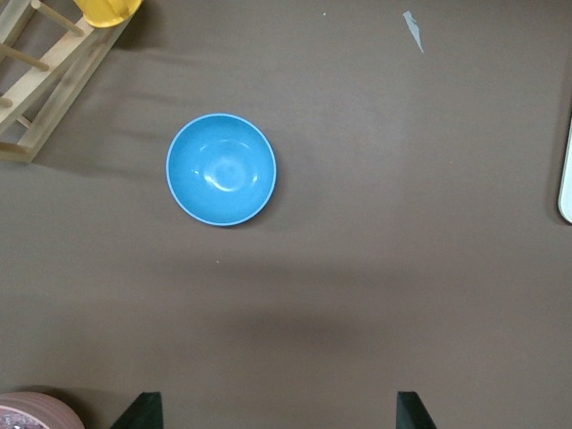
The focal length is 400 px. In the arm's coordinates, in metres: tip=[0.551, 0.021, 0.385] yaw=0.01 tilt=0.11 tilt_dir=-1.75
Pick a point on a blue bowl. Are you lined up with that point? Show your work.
Blue bowl: at (219, 158)
Spot straight below the gripper: (304, 241)
Error right in the image ≈ -0.108 m
Error up in the image ≈ 0.114 m
Image right, in the arm's axes = (cos(yaw), sin(yaw)) = (cos(0.01), sin(0.01)) = (1.000, 0.010)
Image up, in the arm's axes = (-sin(yaw), cos(yaw)) = (-0.010, 1.000)
Move = error right × image right + error up × image up = -0.108 × (1.000, 0.010) + 0.114 × (-0.010, 1.000) = (-0.109, 0.113) m
Goal = tip + move = (0.551, 0.021) + (-0.109, 0.113) = (0.442, 0.134) m
Distance to move = √((-0.109)² + 0.113²) = 0.157 m
Lined up (within 0.02 m)? 0.157 ≥ 0.02, so no
